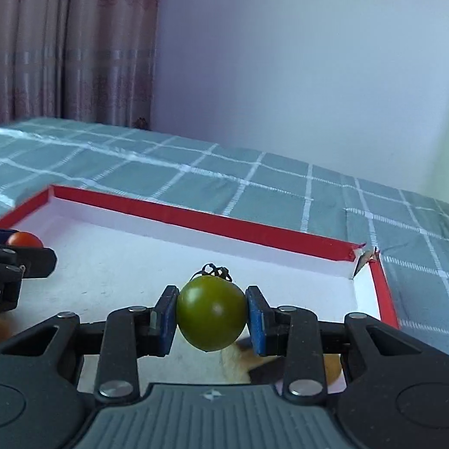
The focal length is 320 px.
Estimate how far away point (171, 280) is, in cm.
25.2
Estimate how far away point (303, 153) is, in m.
1.071
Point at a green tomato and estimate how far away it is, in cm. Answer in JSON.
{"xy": [211, 313], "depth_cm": 12.1}
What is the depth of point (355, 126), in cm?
94.1
